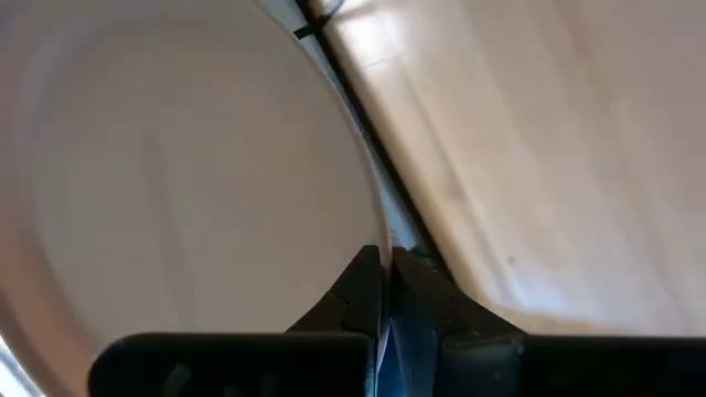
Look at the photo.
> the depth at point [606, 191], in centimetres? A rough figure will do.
25 cm
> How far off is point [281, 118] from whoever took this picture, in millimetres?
116 mm
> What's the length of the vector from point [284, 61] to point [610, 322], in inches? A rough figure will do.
14 in
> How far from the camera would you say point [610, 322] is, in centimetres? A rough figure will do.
31 cm
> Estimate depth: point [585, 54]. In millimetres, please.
216 mm
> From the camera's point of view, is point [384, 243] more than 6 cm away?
yes
